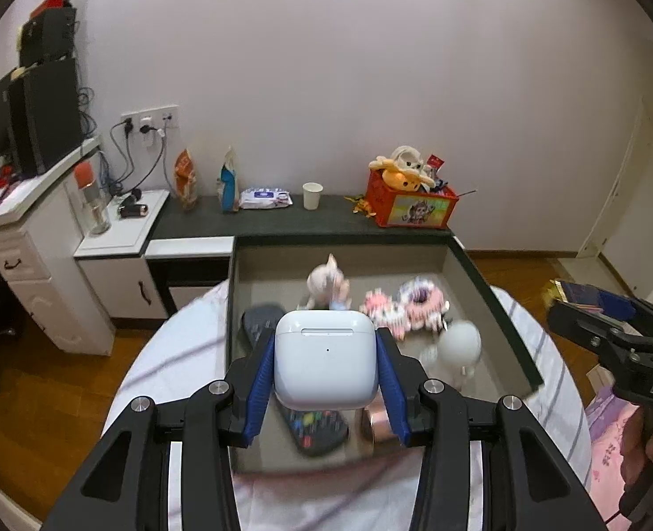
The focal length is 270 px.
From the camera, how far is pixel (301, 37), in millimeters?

Pixel (301, 37) sits about 692mm away.

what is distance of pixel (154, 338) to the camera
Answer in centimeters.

Its depth is about 24cm.

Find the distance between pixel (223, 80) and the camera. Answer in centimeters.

Around 75cm.

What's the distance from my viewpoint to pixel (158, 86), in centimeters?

68cm.

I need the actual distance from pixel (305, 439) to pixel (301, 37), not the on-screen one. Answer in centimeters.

About 105cm.

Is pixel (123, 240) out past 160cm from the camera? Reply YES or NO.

NO

